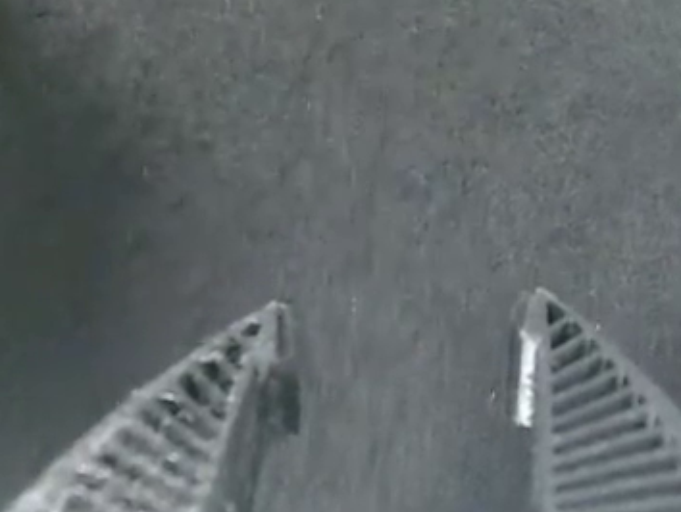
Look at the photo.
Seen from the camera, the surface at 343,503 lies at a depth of 206 mm.
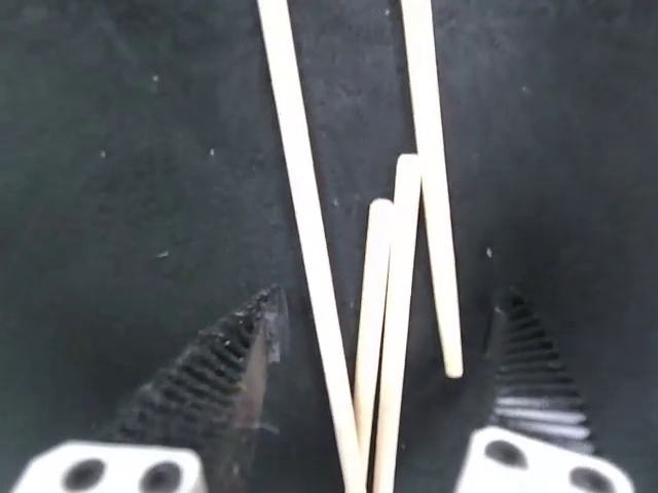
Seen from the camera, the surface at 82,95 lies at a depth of 107 mm.
